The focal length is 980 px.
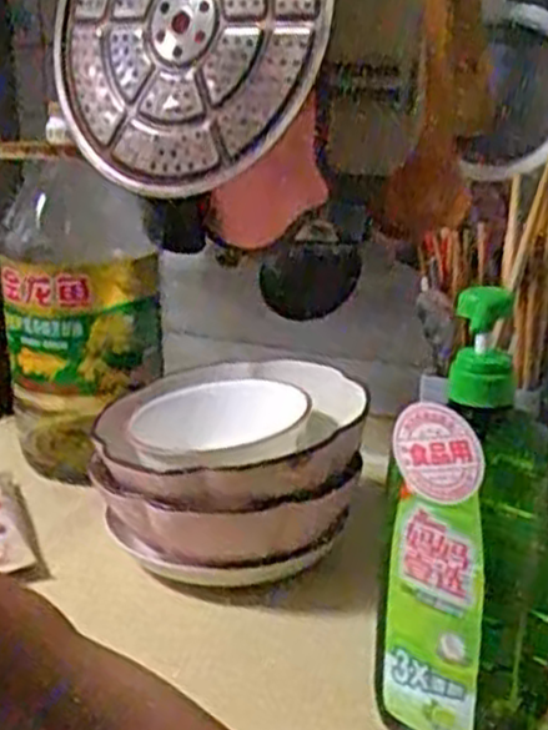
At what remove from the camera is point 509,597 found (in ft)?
1.97

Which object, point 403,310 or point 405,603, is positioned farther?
point 403,310

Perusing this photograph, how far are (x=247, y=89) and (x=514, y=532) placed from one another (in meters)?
0.38

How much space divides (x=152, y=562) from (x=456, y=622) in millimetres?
284

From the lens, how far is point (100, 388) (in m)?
0.91

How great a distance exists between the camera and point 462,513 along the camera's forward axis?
1.730 feet

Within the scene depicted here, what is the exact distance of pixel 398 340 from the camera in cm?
89.1

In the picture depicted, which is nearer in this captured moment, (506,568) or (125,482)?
(506,568)

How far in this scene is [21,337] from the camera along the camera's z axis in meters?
0.89

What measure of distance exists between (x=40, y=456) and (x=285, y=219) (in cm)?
33.1

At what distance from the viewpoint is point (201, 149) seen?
0.75 meters

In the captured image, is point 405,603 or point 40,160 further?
point 40,160

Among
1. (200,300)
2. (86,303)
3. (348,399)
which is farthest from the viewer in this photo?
(200,300)

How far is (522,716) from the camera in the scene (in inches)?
23.65

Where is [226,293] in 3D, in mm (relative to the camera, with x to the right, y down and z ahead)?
(-47, -69, 958)

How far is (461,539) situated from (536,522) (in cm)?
7.3

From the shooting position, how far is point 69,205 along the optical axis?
35.66 inches

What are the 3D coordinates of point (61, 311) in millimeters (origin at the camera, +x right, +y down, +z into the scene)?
(-189, -48, 865)

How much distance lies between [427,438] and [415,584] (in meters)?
0.09

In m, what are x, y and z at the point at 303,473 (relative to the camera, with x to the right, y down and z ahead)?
(0.021, 0.077, 0.697)

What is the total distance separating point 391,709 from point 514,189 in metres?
0.39

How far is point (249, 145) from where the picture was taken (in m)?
0.74

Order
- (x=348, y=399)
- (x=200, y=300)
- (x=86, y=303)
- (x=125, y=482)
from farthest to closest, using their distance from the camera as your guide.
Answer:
1. (x=200, y=300)
2. (x=86, y=303)
3. (x=348, y=399)
4. (x=125, y=482)
